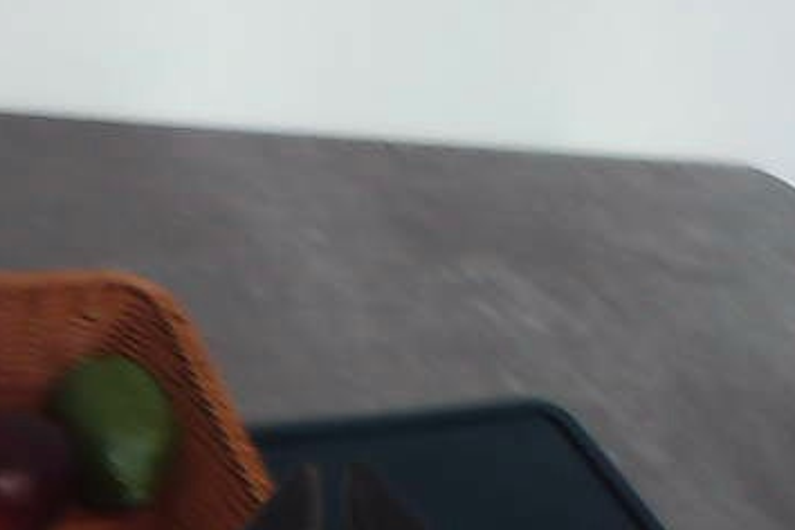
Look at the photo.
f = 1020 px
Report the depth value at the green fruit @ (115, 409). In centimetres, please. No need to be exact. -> 46
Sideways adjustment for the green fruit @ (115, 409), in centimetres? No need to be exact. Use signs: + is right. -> -10
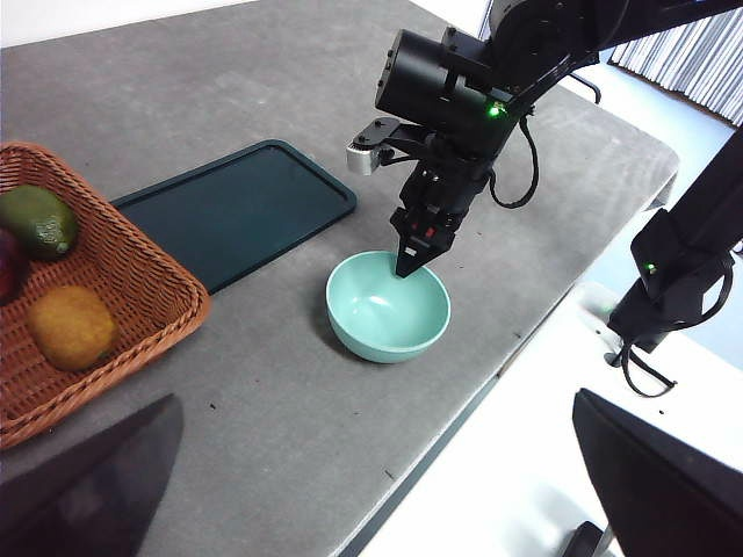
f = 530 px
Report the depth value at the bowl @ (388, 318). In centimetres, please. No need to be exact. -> 54
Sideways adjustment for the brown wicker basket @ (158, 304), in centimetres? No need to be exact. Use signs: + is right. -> -20
